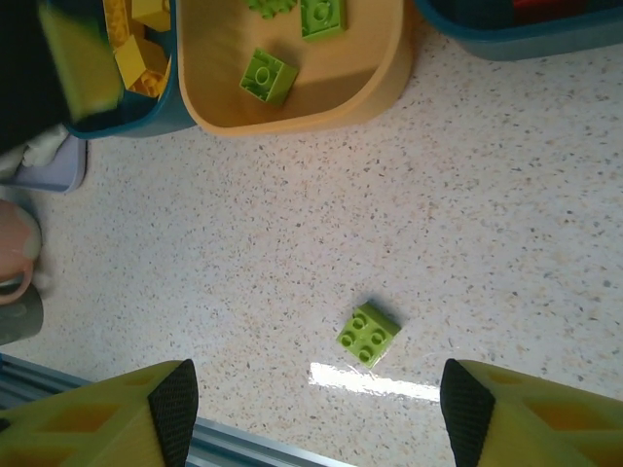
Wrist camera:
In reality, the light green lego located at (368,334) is 31 mm wide.
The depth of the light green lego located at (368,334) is 262 mm.
